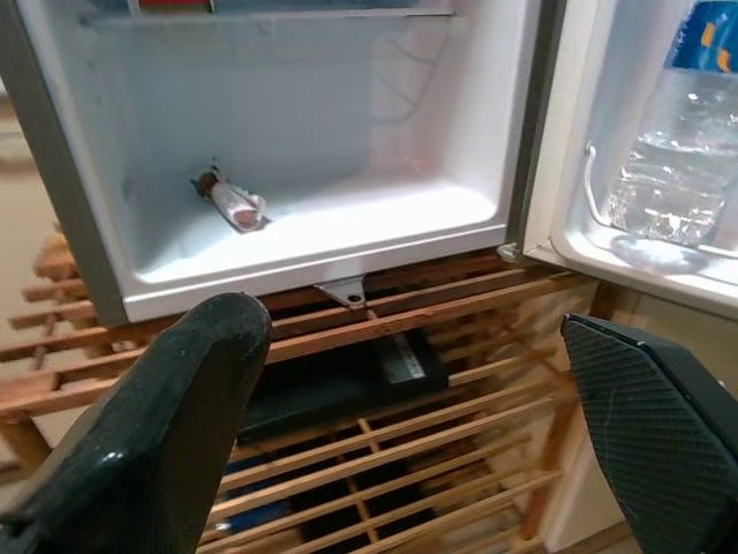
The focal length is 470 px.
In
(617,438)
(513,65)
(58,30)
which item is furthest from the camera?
(513,65)

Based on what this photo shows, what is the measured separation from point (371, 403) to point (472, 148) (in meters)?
0.30

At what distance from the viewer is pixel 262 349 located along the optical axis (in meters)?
0.10

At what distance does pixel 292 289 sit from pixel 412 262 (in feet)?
0.40

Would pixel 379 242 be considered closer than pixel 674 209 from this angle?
No

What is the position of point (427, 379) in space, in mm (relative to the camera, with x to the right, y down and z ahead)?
(60, 117, 556)

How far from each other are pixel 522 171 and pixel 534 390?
293 mm

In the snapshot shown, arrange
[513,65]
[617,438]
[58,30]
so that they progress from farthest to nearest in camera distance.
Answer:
[513,65] → [58,30] → [617,438]

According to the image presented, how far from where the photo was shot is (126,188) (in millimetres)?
421

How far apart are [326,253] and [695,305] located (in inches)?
11.61

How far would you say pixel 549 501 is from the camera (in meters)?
0.75

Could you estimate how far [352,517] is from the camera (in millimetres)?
646

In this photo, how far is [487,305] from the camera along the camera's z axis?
0.44 meters

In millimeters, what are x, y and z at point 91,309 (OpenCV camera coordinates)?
(-252, 26, 410)

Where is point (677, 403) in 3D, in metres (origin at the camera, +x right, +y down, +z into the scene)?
(0.043, 0.018, 0.067)

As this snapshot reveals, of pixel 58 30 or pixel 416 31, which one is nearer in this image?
pixel 58 30

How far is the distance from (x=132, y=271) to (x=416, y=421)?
33.8cm

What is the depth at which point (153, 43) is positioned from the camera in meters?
0.45

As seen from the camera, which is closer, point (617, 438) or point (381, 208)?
point (617, 438)

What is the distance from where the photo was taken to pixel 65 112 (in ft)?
1.02

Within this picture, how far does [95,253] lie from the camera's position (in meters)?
0.36

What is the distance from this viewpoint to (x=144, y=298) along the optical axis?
38.5 centimetres

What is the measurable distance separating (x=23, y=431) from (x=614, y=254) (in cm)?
45.7
